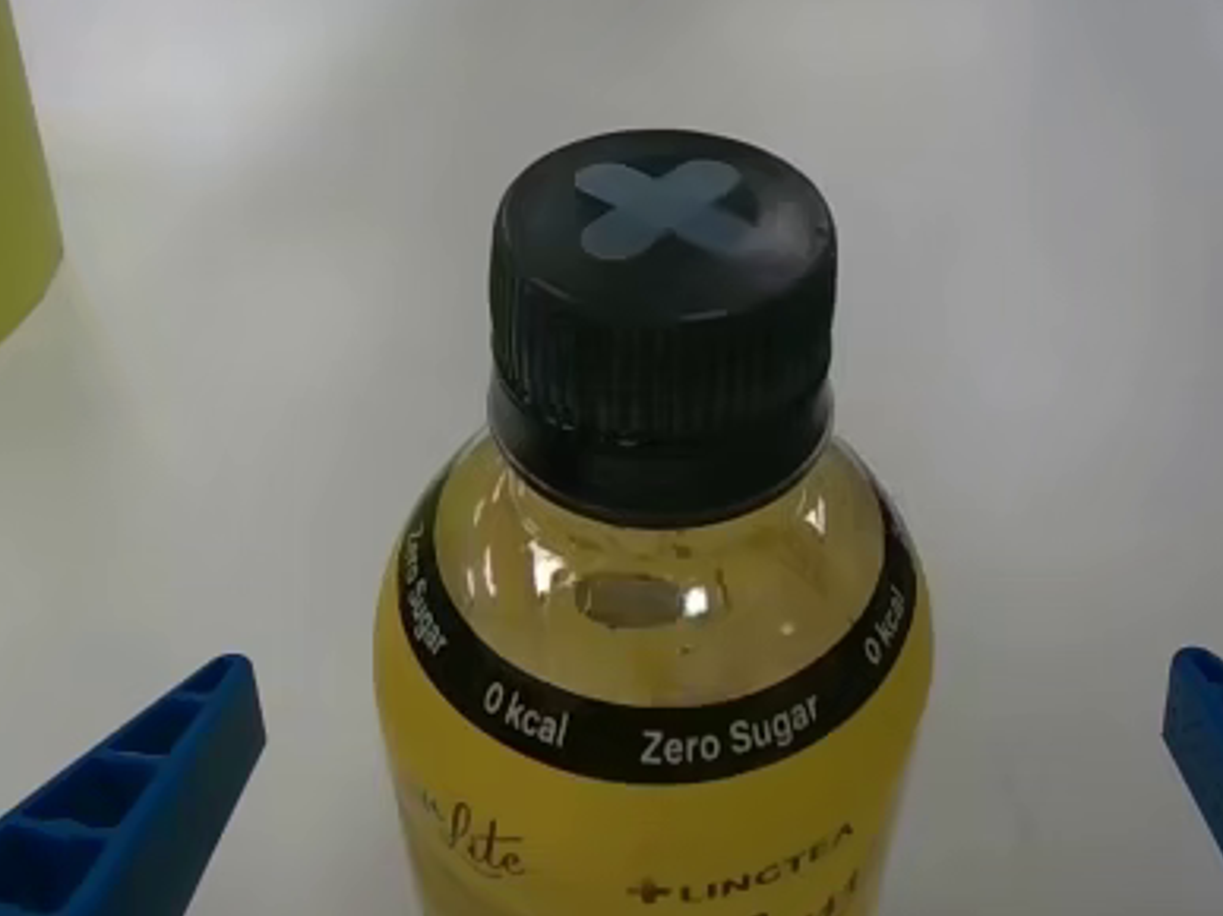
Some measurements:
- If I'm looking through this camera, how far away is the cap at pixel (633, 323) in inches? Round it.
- 4 in
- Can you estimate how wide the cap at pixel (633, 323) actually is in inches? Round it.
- 1 in
